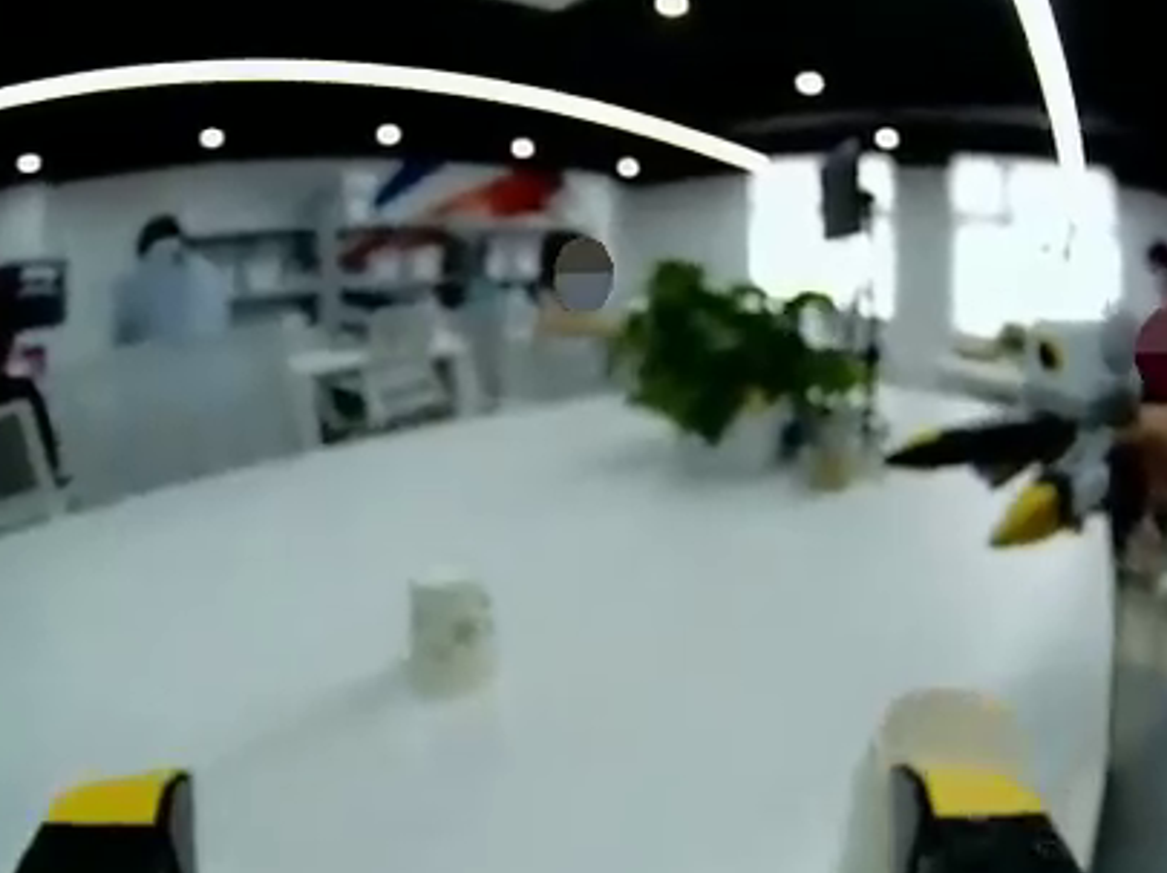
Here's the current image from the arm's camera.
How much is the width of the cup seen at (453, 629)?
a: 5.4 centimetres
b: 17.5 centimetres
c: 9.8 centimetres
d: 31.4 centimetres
a
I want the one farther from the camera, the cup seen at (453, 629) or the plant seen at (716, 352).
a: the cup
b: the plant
b
